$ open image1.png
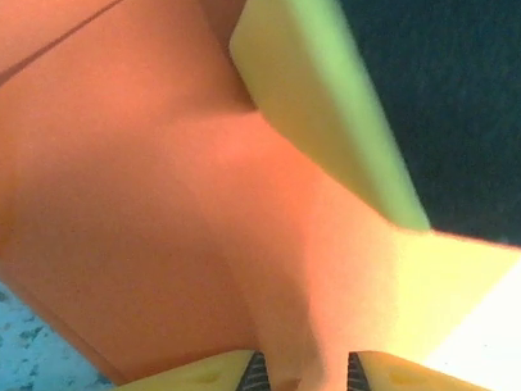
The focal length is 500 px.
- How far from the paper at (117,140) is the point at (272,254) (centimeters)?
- 3.3 cm
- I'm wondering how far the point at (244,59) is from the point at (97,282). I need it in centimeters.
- 4.2 cm
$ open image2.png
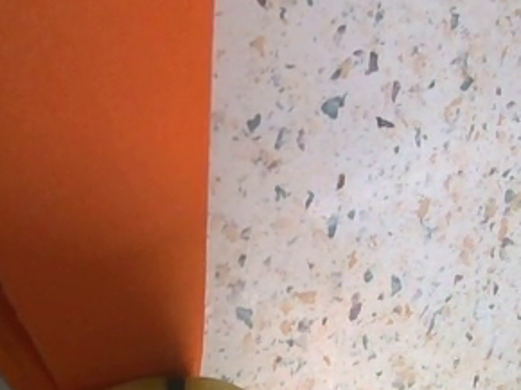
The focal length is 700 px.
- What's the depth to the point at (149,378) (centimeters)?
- 8.9 cm
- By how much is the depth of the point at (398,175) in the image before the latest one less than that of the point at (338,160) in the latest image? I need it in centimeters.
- 5.5 cm
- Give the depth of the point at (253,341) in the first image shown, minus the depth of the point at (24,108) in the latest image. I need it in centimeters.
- 2.4 cm
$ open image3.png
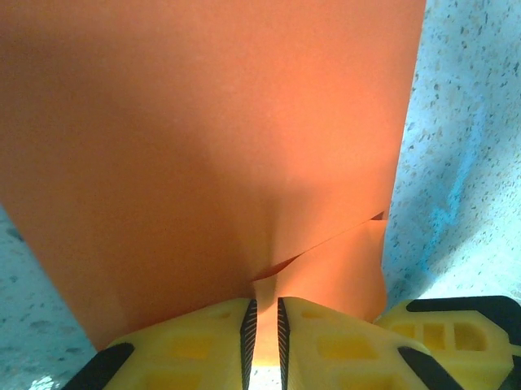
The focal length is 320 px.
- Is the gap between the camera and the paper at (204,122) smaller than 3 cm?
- no
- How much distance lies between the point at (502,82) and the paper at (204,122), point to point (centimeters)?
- 13.0 cm
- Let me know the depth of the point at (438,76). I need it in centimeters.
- 10.1 cm
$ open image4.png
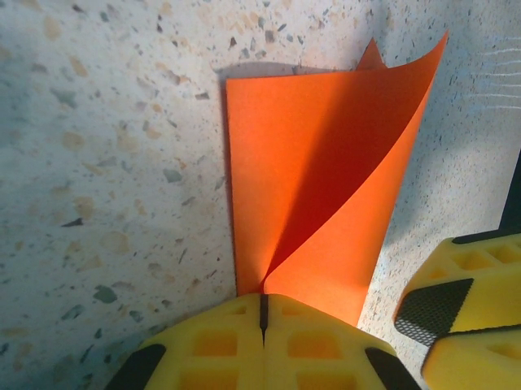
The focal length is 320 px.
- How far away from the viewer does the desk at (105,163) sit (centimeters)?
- 5.6 cm
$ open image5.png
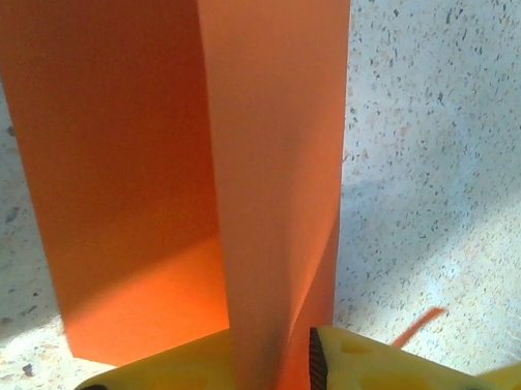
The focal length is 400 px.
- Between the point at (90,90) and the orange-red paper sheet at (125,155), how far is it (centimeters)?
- 1.6 cm
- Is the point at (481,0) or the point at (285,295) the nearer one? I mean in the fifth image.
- the point at (285,295)
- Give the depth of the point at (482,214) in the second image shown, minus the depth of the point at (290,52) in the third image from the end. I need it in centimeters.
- 6.8 cm
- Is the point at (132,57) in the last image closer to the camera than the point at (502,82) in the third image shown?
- yes
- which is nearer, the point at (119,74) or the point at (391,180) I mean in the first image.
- the point at (391,180)
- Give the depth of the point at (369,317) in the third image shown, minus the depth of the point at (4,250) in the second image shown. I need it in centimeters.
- 6.8 cm
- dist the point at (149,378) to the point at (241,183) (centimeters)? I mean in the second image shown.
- 2.8 cm
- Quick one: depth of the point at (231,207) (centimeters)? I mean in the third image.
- 7.5 cm
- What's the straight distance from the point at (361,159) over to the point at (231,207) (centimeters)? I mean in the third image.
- 4.4 cm
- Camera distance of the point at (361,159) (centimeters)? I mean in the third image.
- 9.5 cm
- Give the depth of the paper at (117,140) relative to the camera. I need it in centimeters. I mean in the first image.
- 7.8 cm
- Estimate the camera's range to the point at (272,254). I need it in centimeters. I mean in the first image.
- 9.1 cm
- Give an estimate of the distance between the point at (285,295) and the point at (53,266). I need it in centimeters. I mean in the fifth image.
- 5.6 cm
